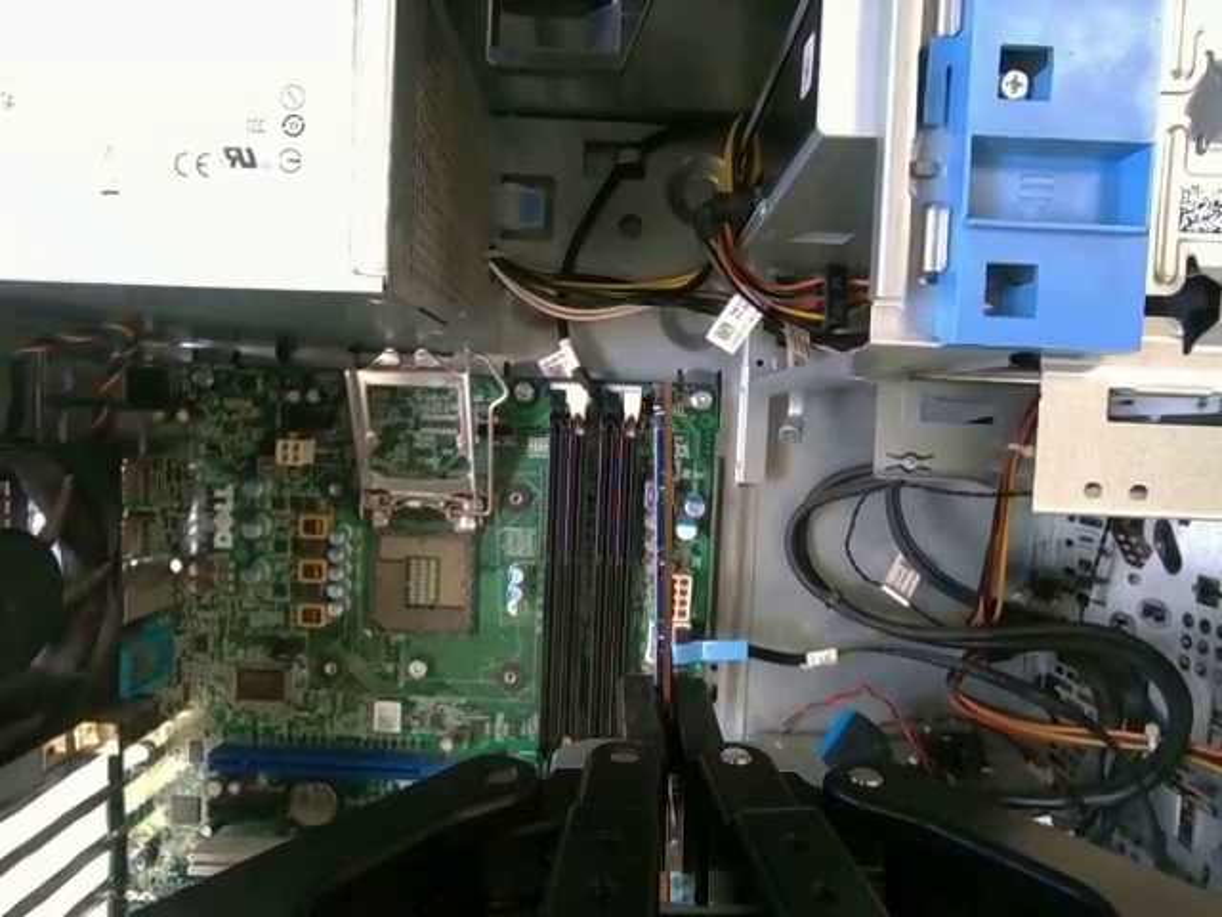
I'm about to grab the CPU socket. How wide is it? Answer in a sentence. The real-world width of the CPU socket is close to 0.040 m.
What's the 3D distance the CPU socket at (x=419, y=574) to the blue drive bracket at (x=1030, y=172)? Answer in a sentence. The segment joining the CPU socket and the blue drive bracket has a length of 0.252 m.
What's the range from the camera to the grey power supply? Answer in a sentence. The z-distance from the camera to the grey power supply is 0.163 m.
